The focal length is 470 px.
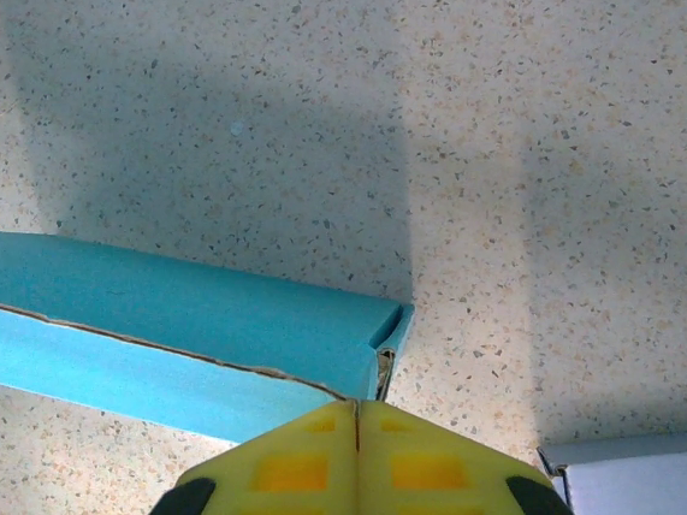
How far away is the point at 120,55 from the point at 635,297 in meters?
0.30

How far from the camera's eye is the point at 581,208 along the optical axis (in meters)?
0.22

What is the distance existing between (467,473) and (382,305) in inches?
5.72

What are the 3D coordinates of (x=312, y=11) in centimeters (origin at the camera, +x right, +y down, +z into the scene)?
(-1.7, -13.2, 24.9)

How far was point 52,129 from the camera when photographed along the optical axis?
0.895 ft

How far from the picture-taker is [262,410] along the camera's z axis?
4.15 inches

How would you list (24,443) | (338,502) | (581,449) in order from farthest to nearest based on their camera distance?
(24,443), (581,449), (338,502)

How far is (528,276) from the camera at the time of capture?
222 millimetres

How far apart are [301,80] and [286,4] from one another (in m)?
0.04

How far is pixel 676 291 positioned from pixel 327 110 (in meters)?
0.19

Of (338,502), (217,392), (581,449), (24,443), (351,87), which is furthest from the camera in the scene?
(24,443)

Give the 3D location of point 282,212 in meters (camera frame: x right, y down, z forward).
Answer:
(-0.032, -0.023, 0.245)

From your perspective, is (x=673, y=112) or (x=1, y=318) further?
(x=673, y=112)

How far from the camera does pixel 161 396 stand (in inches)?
4.51

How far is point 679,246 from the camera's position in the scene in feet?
0.69

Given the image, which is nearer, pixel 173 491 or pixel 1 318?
pixel 173 491

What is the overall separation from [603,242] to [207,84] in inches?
8.61

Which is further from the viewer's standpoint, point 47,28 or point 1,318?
point 47,28

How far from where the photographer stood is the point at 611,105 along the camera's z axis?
0.22 m

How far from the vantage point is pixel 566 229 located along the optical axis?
221 millimetres

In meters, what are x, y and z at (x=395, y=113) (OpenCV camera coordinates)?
(0.026, -0.073, 0.238)

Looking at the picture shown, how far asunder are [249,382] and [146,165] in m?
0.20

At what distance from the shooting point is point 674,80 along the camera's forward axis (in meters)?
0.22
